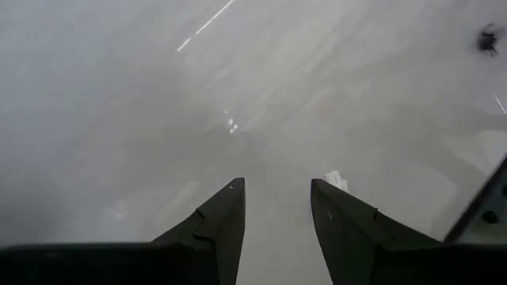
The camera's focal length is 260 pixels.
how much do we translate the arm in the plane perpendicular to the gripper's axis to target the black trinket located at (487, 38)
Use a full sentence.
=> Depth aside, aligning with the black trinket located at (487, 38) needs a move of 230 millimeters right and 70 millimeters up.
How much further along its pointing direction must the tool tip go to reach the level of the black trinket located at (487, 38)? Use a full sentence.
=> Along where the gripper points, the separation between its tips and the black trinket located at (487, 38) is 190 millimeters.
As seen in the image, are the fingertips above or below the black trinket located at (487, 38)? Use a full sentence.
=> In the image, the fingertips are below the black trinket located at (487, 38).
